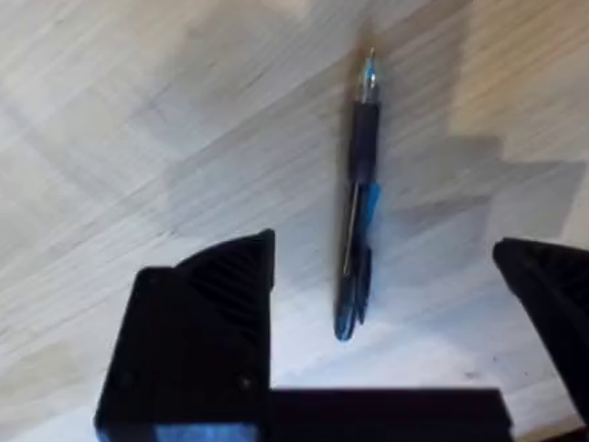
Looking at this photo, what's the depth of the surface at [173, 121], in m? Just the number.
Answer: 0.198
I need to know which of the surface at [310, 231] and the surface at [421, 371] is farther from the camera.
Answer: surface at [421, 371]
Which is further into the scene, the surface at [278, 85] or the surface at [316, 384]?
Answer: surface at [316, 384]
How far is the surface at [464, 148] from where the picture was taken, in m? Just the number.
Answer: 0.210
From this vantage point, how far off is the surface at [357, 197], in m? Just the number.
Answer: 0.213
how far apart the surface at [316, 384] and the surface at [310, 231]
Answer in m. Just the number.
Answer: 0.106
